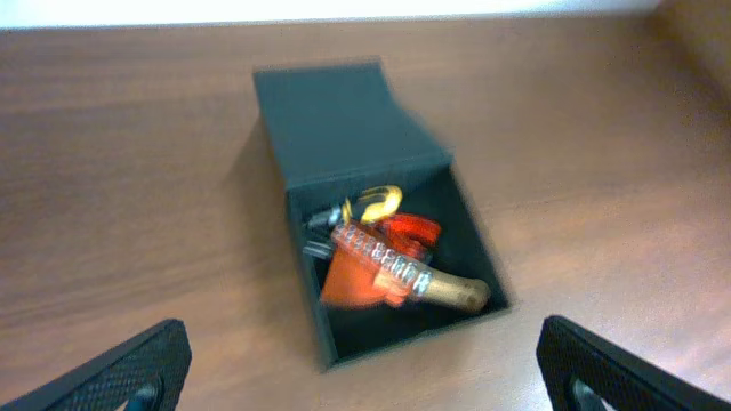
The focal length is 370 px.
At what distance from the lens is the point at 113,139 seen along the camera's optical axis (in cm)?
45.9

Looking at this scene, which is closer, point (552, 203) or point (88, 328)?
point (88, 328)

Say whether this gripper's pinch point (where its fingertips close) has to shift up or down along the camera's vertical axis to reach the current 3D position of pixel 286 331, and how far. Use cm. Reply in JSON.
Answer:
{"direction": "down", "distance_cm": 10.2}

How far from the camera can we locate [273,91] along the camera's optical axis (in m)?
0.537

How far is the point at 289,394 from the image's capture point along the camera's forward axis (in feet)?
1.229

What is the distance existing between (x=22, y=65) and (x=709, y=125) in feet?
3.703

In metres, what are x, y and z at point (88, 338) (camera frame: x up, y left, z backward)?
(-0.131, 0.275, -0.363)

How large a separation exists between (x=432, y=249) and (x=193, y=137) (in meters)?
0.341

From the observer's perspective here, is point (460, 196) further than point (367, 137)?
No

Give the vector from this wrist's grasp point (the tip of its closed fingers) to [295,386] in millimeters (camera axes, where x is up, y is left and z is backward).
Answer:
(-151, 72, -283)

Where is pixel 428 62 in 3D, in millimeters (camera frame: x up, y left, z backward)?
(245, -106, -627)

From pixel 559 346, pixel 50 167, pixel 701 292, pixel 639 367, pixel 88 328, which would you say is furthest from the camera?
pixel 701 292

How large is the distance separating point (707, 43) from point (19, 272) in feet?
3.974

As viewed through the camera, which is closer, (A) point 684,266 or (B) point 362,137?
(B) point 362,137

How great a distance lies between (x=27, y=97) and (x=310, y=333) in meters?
0.461

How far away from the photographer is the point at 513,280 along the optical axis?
0.478 m

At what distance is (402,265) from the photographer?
40.4cm

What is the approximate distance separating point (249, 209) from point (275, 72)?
228 millimetres

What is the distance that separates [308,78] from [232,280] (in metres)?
0.320

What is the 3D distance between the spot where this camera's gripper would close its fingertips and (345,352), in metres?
0.329

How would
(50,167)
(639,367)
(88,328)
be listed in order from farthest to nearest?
(50,167)
(88,328)
(639,367)

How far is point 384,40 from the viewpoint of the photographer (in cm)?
62.9

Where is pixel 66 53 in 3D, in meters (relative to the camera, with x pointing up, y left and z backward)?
(0.210, 0.409, -0.501)

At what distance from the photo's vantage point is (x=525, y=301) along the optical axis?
46.8 centimetres

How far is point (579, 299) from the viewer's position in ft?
1.588

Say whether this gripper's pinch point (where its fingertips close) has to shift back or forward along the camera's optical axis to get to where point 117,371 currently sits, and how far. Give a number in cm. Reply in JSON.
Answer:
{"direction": "back", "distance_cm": 2.7}

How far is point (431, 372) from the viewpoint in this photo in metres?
0.409
